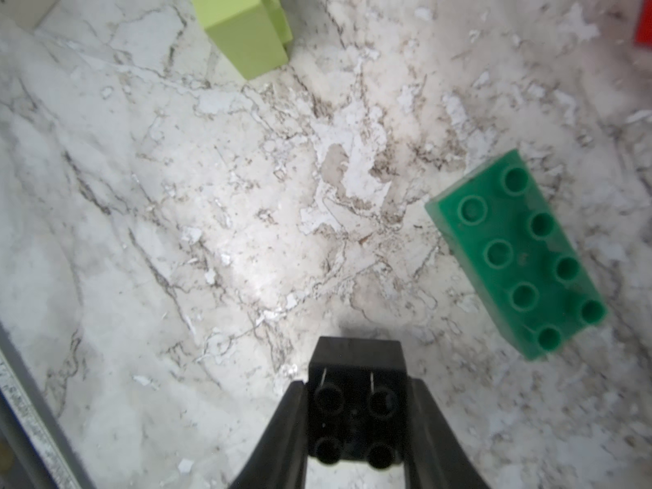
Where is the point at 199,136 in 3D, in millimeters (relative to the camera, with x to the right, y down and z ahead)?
(-52, -42, 119)

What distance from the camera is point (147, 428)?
0.136 meters

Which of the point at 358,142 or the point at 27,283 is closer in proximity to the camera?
the point at 358,142

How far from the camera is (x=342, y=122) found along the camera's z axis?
0.362ft

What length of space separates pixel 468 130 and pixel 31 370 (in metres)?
0.219

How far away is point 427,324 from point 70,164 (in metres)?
0.166

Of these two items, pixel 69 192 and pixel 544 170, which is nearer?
pixel 544 170

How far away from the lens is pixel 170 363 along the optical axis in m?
0.131

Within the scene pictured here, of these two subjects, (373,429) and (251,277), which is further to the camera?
(251,277)

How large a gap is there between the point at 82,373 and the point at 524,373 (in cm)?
19.9

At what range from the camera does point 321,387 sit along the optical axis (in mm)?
81

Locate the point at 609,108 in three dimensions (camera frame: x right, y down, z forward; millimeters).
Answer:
(111, -49, 96)

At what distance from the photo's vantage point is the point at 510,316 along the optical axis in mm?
91

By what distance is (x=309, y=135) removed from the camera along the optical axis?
11.3 centimetres

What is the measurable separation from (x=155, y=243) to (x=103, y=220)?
25mm

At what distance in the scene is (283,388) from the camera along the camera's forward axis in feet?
0.410

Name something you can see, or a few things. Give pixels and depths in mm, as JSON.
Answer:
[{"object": "black square lego brick", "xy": [355, 360], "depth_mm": 85}, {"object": "lime brick", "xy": [248, 38], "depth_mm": 92}, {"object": "green oblong brick", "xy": [516, 254], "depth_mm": 89}]

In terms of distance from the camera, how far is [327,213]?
11.5cm
